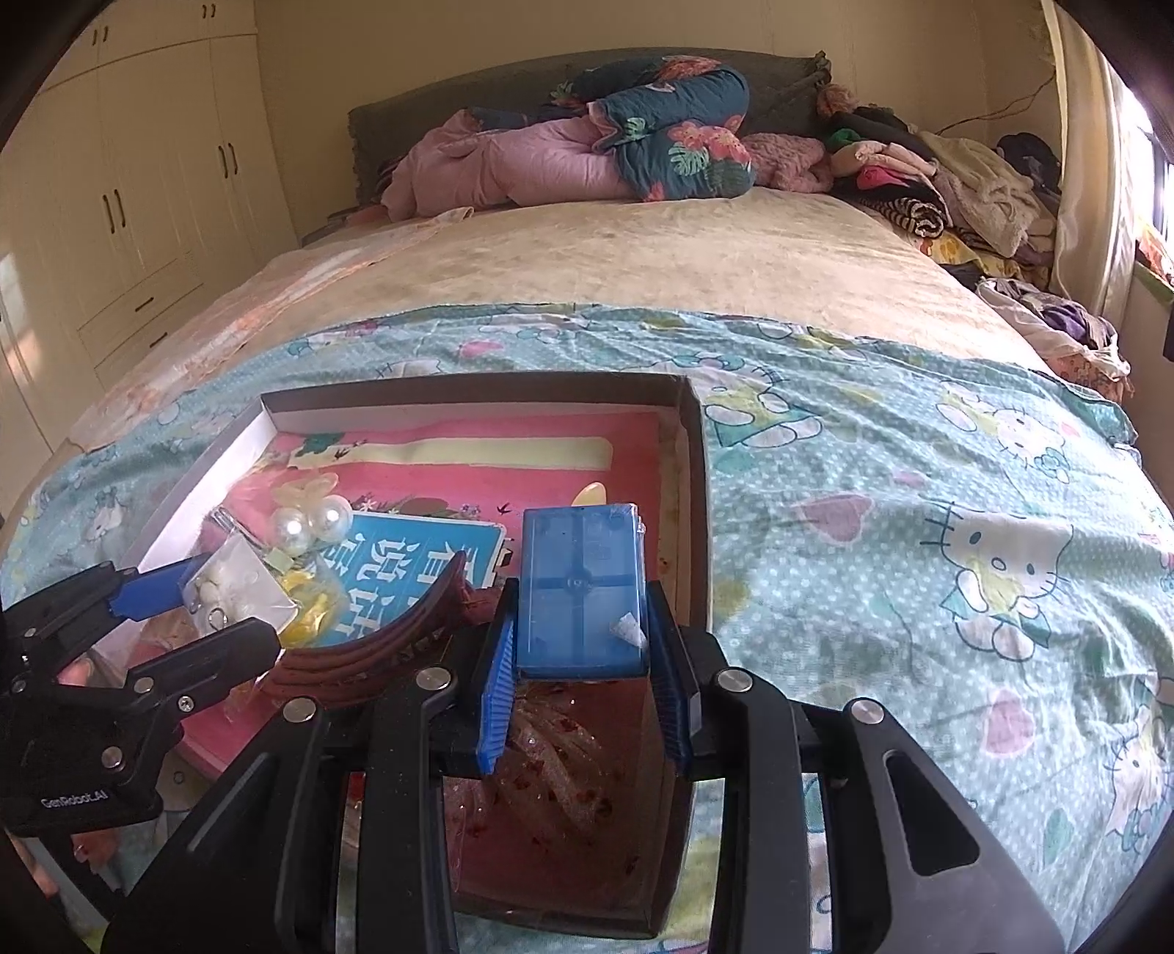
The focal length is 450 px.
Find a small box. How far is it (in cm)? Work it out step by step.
Pixel: (580, 588)
Endpoints: (520, 595), (645, 591)
Size in the image = sqrt((645 - 520)^2 + (595 - 591)^2) = 125 px
Real size: about 2.9 cm
Distance = focal length * real size / size in the image = 450 * 2.9 / 125 = 10.4 cm
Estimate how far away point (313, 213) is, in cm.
197.4
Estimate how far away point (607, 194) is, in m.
0.909
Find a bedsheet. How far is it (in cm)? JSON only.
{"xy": [918, 470], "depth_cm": 19.6}
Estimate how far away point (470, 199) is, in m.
1.002
